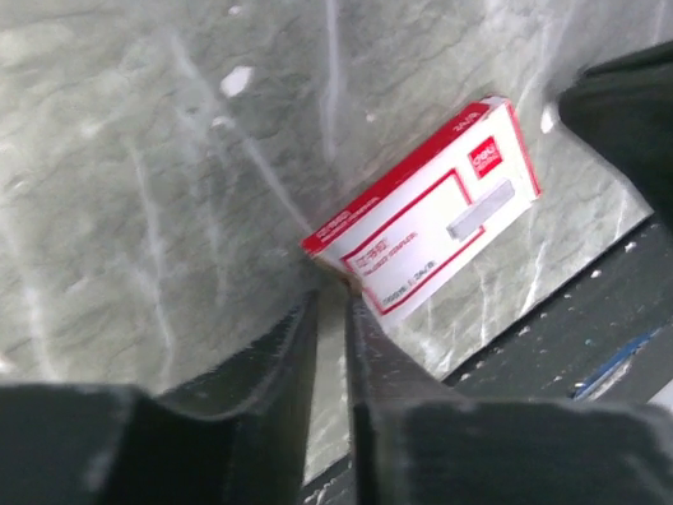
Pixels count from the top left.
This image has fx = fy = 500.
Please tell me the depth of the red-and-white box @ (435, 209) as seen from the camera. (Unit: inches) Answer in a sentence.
The camera sees the red-and-white box @ (435, 209) at a depth of 5.7 in.
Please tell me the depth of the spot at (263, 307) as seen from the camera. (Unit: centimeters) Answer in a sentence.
Looking through the camera, the spot at (263, 307) is about 14.7 cm away.
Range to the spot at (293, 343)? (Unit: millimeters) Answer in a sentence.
Seen from the camera, the spot at (293, 343) lies at a depth of 104 mm.
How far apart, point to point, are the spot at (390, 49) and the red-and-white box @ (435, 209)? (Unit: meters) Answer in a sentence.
The 3D distance between the spot at (390, 49) and the red-and-white box @ (435, 209) comes to 0.046 m.
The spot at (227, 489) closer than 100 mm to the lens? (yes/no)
yes
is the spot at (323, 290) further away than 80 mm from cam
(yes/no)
yes
